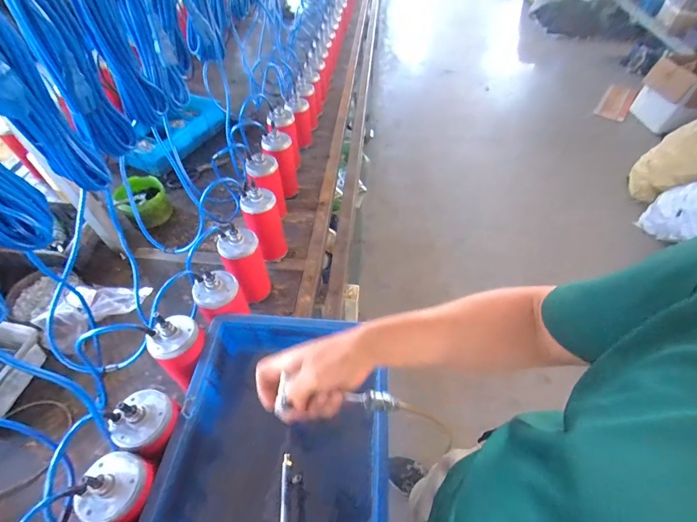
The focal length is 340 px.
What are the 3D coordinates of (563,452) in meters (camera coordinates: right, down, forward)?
(0.165, 0.147, 0.261)

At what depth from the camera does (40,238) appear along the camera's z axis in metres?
0.422

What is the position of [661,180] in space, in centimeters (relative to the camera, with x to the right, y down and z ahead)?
(166.6, -42.7, 180.9)

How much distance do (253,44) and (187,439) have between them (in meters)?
1.226

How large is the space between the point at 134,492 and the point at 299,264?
51.3cm

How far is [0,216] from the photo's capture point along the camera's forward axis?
389mm

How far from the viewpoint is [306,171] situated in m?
1.005

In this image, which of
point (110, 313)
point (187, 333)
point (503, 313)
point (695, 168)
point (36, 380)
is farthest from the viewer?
point (695, 168)

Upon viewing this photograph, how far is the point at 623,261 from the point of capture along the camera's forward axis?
1.777 m

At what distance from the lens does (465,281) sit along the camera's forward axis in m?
1.947

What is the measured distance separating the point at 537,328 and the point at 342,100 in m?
1.220

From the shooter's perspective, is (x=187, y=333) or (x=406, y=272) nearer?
(x=187, y=333)

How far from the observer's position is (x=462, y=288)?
194.9cm

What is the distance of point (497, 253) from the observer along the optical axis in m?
2.001

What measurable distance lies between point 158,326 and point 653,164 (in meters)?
2.315

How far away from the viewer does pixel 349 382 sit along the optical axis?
408 mm

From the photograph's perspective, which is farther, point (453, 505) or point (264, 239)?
point (264, 239)

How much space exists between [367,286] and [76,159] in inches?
56.29

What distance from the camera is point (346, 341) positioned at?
0.410 metres

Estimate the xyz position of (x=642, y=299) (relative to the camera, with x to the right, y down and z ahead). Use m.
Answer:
(0.228, 0.030, 0.264)

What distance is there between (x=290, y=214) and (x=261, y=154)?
0.191 meters

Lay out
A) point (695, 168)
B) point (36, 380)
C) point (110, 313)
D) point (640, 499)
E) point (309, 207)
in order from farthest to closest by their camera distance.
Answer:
point (695, 168), point (309, 207), point (110, 313), point (36, 380), point (640, 499)
